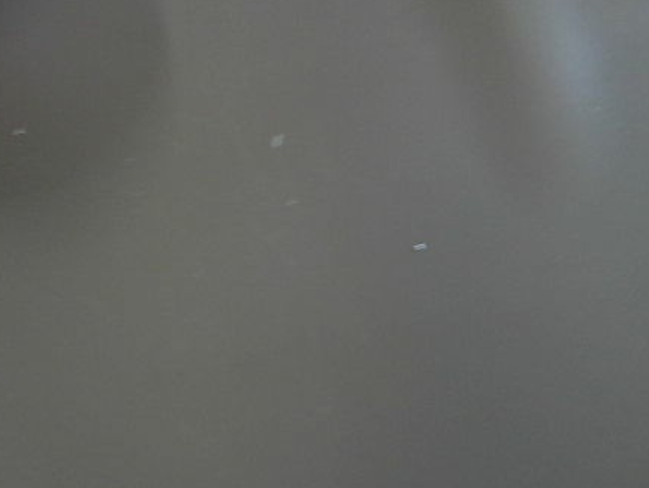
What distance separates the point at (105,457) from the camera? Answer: About 361 millimetres.
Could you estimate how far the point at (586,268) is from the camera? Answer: About 414 millimetres.
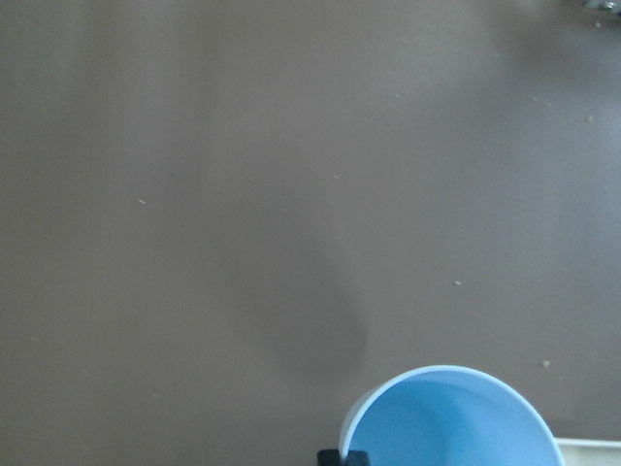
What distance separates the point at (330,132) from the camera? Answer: About 287 millimetres.
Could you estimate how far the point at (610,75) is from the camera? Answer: About 327 millimetres.
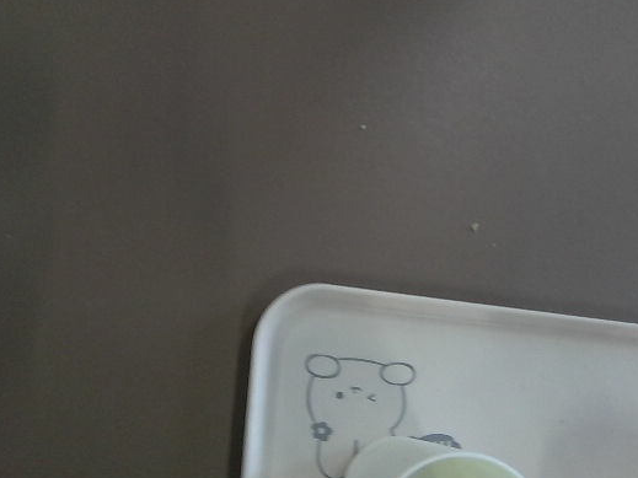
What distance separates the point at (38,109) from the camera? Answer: About 291 millimetres.
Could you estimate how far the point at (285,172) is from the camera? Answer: About 312 millimetres.
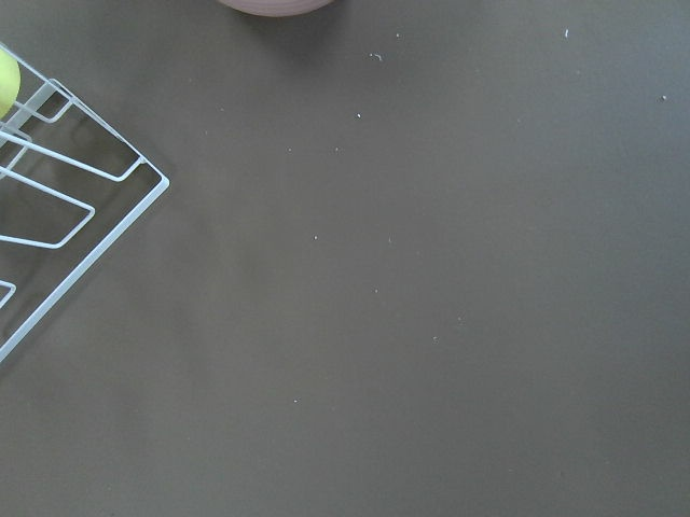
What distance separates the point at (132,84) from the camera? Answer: About 416 millimetres.
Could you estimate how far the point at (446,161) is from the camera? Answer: About 415 millimetres.
